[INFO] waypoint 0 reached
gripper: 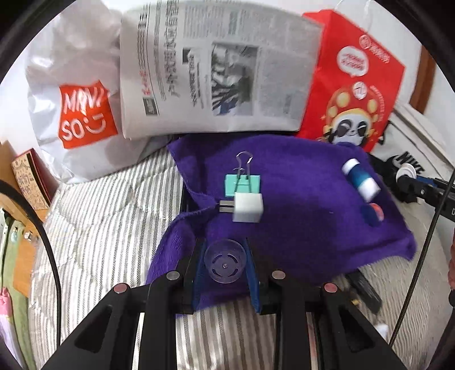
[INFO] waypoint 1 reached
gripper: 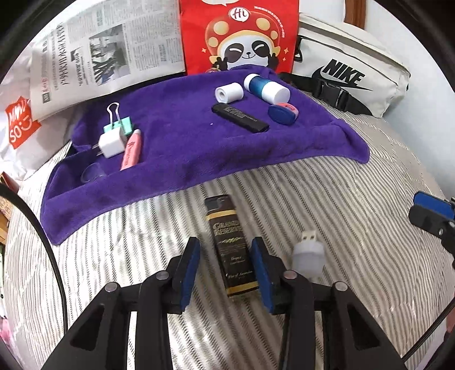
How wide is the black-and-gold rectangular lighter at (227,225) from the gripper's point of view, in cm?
2.1

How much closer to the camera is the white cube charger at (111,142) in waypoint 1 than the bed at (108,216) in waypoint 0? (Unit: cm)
2.7

